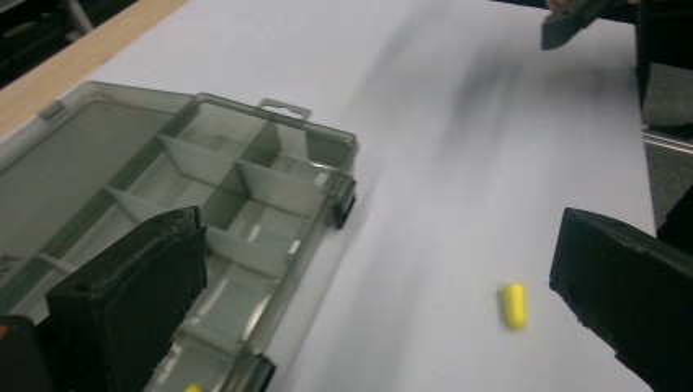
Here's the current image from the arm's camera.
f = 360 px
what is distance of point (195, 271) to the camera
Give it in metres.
0.082m
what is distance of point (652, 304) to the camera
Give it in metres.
0.064m
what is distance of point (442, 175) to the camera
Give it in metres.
0.270m
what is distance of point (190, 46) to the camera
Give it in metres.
0.373m
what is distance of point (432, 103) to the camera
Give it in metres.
0.319m
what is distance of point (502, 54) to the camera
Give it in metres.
0.364m
